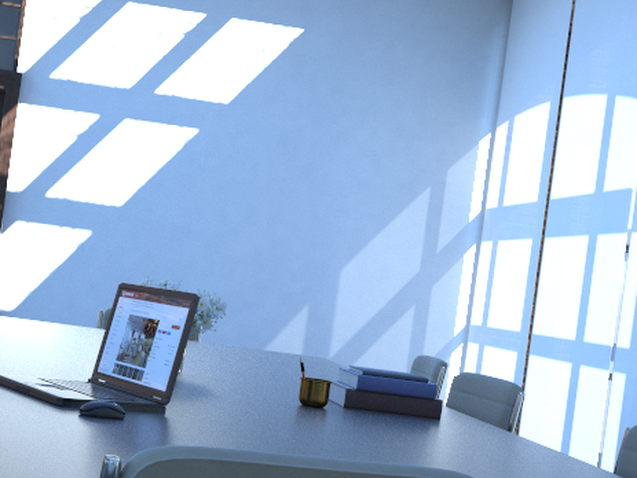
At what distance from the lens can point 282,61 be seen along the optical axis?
9.10m

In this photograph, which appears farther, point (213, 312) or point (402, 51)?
point (402, 51)

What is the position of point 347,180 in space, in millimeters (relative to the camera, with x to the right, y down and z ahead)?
(210, -435, 9167)

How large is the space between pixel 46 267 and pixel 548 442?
3.74m

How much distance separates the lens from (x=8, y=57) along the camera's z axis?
8.68 meters

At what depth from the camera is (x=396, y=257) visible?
9.22 metres

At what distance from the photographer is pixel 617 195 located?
6.99 meters

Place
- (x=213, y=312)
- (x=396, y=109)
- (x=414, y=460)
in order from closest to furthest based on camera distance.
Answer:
(x=414, y=460)
(x=213, y=312)
(x=396, y=109)

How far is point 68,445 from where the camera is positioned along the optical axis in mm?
2063

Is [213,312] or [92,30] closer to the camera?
[213,312]

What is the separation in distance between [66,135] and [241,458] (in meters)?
7.60

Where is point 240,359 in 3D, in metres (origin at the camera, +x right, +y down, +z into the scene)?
(-0.34, 0.52, 5.21)

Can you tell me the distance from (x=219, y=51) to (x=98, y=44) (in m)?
0.89

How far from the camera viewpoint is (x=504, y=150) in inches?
355

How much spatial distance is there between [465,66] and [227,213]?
83.6 inches

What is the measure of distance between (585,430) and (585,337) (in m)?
0.54

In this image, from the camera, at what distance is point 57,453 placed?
77.0 inches

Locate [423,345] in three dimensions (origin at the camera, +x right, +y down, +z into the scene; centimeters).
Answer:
(78, 80, 925)

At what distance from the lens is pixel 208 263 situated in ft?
29.4

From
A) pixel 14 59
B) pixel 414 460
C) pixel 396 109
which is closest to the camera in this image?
pixel 414 460

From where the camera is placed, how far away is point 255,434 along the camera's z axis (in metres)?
2.61

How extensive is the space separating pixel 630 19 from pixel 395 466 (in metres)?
6.05

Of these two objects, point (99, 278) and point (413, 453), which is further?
point (99, 278)
